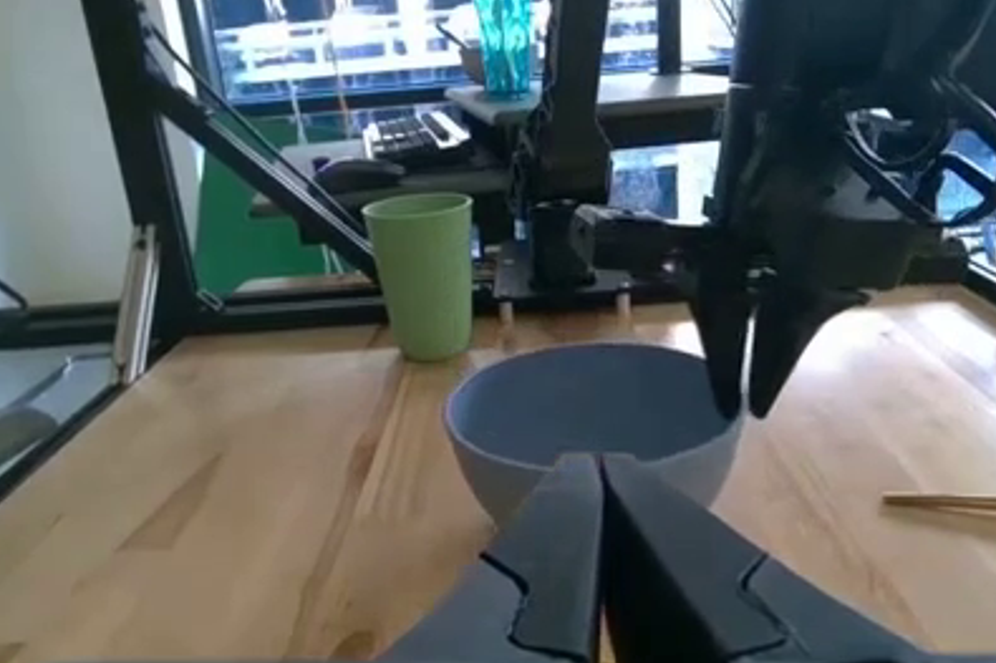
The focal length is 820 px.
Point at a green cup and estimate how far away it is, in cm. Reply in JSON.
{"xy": [417, 220], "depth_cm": 62.0}
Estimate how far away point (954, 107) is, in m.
0.282
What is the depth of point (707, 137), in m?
1.135
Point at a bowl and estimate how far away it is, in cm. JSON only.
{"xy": [596, 397], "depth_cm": 45.6}
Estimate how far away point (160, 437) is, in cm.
57.0
